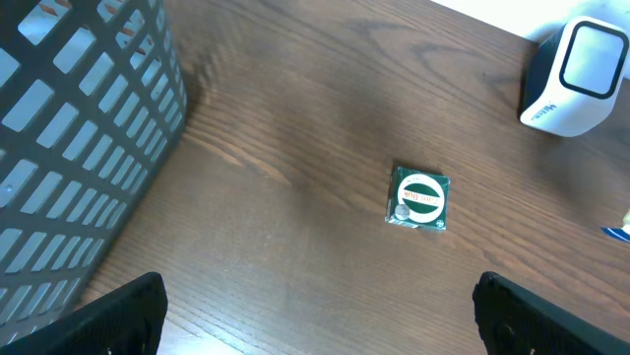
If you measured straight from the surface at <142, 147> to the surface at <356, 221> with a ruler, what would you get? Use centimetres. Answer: 23.5 centimetres
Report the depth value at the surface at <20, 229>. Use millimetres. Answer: 179 millimetres
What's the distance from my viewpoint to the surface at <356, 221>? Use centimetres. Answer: 37.5 centimetres
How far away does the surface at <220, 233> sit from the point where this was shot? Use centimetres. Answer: 35.4 centimetres
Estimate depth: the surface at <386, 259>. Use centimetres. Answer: 36.6 centimetres
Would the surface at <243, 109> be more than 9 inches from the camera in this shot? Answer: Yes
